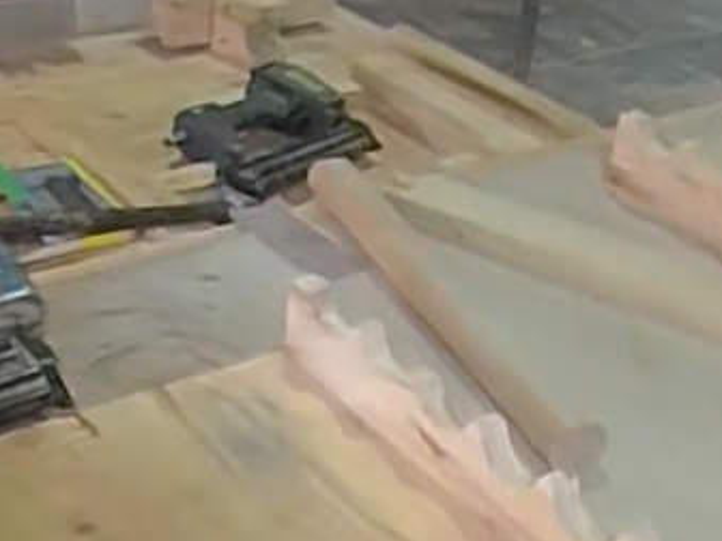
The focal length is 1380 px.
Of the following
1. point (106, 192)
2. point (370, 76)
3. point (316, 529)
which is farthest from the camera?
point (370, 76)

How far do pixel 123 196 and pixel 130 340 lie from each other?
51.3 cm

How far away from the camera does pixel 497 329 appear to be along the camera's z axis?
91.8 centimetres

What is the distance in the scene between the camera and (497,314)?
938mm

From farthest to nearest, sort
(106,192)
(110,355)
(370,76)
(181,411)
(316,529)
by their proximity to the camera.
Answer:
(370,76) > (106,192) > (110,355) > (181,411) > (316,529)

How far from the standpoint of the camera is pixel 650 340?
0.931m

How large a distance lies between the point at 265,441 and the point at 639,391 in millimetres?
256

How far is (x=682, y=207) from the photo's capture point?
3.508 feet

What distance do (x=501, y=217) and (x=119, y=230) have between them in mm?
367

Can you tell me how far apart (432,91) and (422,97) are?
1.20 inches

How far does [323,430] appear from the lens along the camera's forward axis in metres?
0.778

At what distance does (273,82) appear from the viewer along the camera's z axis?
1478 millimetres

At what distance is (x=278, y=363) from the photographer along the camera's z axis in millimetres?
818

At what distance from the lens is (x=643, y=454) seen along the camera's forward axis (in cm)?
82.3

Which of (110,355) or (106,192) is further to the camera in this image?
(106,192)

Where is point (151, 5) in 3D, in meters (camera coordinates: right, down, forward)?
(-0.258, -0.326, 1.668)

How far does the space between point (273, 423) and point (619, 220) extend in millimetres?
401

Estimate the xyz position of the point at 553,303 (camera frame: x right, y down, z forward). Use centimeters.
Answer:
(13.0, 2.2, 95.7)

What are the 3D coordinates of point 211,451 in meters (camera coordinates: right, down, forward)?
(-0.080, 0.096, 0.743)

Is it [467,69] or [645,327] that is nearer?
[645,327]

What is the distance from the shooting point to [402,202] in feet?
3.351

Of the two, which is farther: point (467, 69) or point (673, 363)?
point (467, 69)

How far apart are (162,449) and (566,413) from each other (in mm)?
250
